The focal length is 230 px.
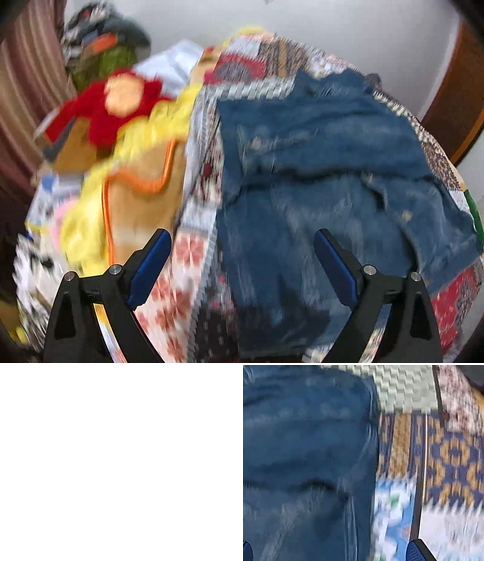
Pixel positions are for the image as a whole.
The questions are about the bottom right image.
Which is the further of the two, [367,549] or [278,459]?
[278,459]

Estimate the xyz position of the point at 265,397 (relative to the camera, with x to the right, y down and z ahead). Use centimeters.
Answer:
(-16.1, -11.3, 35.5)

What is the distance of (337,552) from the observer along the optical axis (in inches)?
8.17

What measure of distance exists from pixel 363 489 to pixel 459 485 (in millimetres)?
120

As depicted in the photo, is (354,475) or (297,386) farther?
(297,386)

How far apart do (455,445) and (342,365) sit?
27.2 cm

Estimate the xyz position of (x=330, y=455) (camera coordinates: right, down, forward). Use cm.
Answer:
(-4.1, -1.0, 28.8)

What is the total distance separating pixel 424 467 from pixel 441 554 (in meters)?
0.116

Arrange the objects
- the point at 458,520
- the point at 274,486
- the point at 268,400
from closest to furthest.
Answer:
the point at 458,520
the point at 274,486
the point at 268,400

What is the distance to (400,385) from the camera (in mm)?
411

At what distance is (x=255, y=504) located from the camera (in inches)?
10.14

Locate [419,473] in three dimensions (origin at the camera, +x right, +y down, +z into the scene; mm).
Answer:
(72, 13, 291)

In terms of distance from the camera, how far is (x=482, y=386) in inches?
49.57

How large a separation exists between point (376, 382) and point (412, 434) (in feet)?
0.486

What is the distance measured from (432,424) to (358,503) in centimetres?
17.2

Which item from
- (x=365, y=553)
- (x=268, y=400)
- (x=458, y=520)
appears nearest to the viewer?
(x=365, y=553)

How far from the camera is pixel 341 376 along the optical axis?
37.8 centimetres

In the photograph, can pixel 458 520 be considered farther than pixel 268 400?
No

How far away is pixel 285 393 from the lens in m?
0.354

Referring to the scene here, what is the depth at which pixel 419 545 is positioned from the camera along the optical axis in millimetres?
104

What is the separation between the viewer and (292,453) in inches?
11.47

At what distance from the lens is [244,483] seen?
0.282 m

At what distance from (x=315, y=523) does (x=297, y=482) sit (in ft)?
0.202
